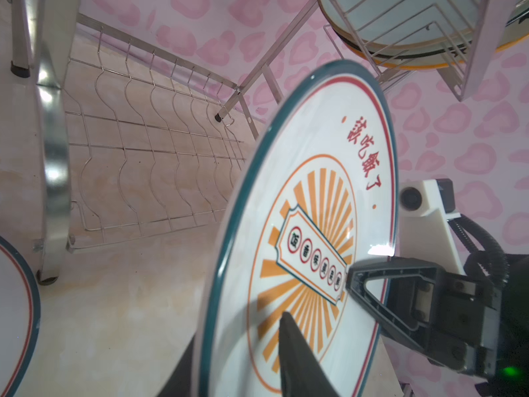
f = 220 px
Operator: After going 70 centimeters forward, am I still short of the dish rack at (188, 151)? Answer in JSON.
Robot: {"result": false}
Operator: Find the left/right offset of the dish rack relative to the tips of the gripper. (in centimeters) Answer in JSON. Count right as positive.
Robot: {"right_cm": -9.9}
